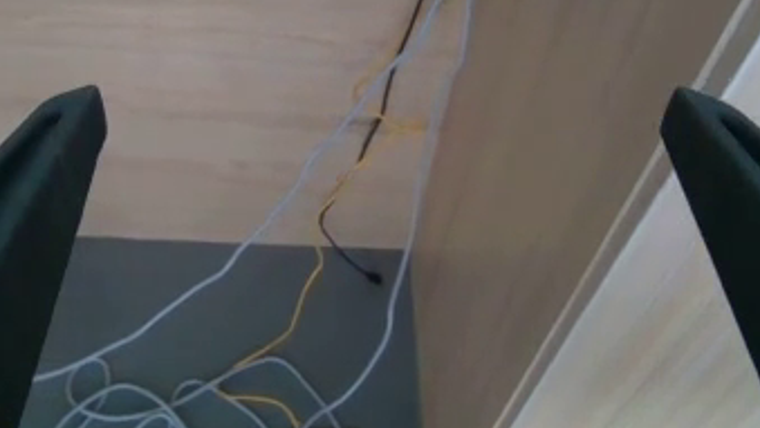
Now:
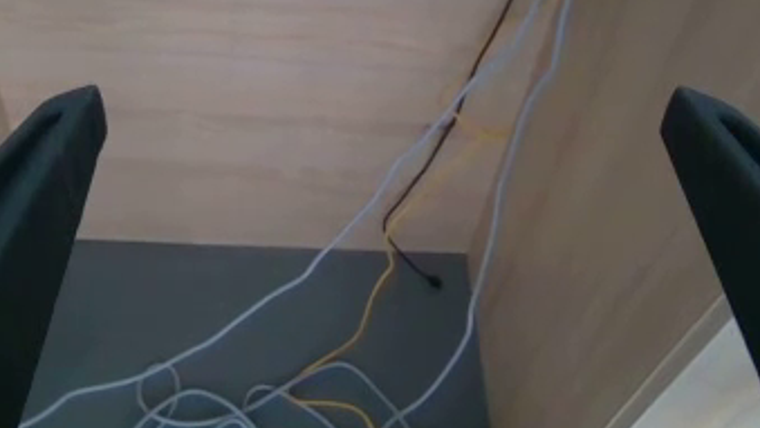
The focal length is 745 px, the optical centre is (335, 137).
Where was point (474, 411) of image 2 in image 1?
[404, 407]
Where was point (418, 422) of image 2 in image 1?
[345, 417]
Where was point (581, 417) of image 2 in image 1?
[481, 412]
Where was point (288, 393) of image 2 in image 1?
[217, 388]
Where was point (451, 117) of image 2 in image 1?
[375, 112]
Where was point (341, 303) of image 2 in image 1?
[277, 299]
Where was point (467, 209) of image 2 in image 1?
[402, 205]
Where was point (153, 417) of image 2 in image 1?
[80, 412]
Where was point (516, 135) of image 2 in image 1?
[441, 130]
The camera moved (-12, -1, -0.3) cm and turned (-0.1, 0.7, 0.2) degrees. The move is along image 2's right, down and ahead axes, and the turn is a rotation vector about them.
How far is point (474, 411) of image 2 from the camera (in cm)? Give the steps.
Same point in image 1: (404, 407)
Lens distortion: small
Without the rotation = (404, 407) rotated by (0.1, -0.7, -0.2) degrees = (396, 405)
Disparity in x = 396 − 474 = -78 px
Pixels from centre = 396 − 335 = 61 px
Depth = (focal length × move right − pixels from centre × move ahead) ÷ disparity = (745 × (-12) − 61 × (-0.3)) ÷ (-78) = (-8940 − (-18.3)) ÷ (-78) = -8921.7 ÷ (-78) = 114.4 cm
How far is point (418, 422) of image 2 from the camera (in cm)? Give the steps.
Same point in image 1: (345, 417)
Lens distortion: small
Without the rotation = (345, 417) rotated by (0.1, -0.7, -0.2) degrees = (337, 415)
Disparity in x = 337 − 418 = -81 px
Pixels from centre = 337 − 335 = 2 px
Depth = (focal length × move right − pixels from centre × move ahead) ÷ disparity = (745 × (-12) − 2 × (-0.3)) ÷ (-81) = (-8940 − (-0.6)) ÷ (-81) = -8939.4 ÷ (-81) = 110.4 cm
